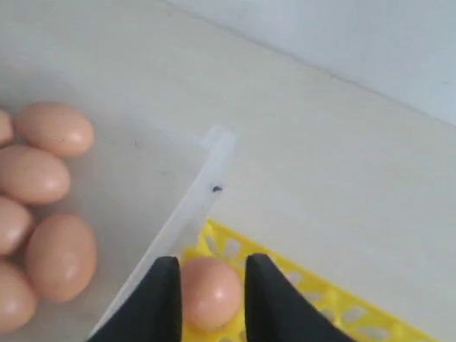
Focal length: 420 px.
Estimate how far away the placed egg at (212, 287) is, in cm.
23.8
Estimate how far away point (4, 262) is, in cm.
26.7
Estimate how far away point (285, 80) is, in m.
0.417
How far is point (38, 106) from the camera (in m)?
0.311
